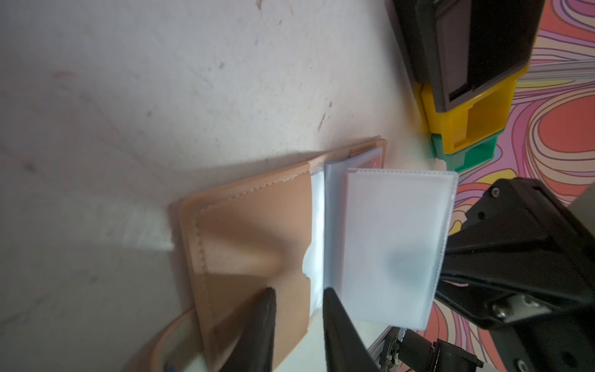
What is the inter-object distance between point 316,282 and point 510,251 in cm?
10.9

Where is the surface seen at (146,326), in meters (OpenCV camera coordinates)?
(-0.049, 0.043, 0.066)

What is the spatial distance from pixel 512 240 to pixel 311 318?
0.402 ft

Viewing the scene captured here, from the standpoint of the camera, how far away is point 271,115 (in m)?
0.082

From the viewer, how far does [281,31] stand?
0.077m

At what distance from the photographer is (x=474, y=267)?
0.110 meters

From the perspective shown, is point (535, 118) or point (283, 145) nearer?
point (283, 145)

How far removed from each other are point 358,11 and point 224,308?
0.478 ft

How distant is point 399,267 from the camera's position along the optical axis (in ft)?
0.383

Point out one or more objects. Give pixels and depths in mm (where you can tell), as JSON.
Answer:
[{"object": "clear sleeve page", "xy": [396, 225]}, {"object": "white card", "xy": [317, 225], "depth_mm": 116}]

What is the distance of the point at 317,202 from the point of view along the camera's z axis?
113 mm

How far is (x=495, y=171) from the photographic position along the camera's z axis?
2.189ft

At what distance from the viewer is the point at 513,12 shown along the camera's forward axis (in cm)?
17.7

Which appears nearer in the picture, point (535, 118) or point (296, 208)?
point (296, 208)

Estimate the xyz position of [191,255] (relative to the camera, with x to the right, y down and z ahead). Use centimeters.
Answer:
(-3.5, 2.2, 6.8)

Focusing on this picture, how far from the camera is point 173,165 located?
0.061 meters

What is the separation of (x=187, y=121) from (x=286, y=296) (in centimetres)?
9.0

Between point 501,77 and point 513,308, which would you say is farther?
point 501,77
